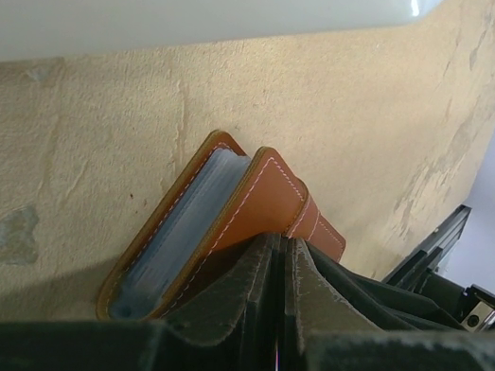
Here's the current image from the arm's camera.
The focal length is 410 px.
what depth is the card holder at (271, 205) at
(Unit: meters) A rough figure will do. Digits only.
0.14

